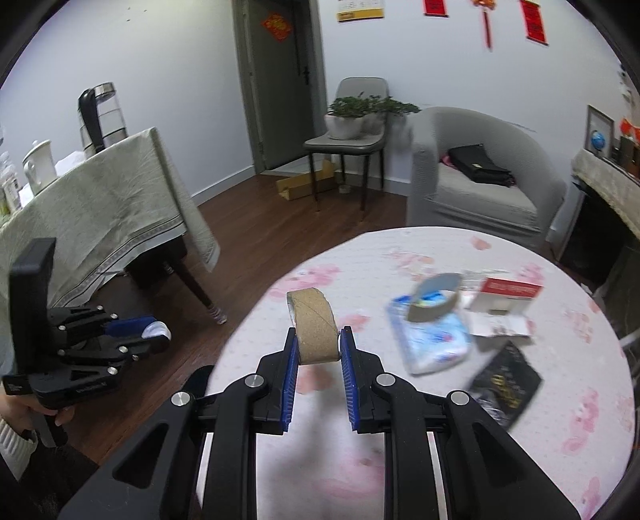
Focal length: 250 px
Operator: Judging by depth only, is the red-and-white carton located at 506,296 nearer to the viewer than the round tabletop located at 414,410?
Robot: No.
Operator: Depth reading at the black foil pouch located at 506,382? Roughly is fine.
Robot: 13 centimeters.
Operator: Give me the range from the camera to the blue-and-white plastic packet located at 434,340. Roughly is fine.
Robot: 17 centimeters.
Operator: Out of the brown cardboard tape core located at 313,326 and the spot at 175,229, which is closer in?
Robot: The brown cardboard tape core located at 313,326.
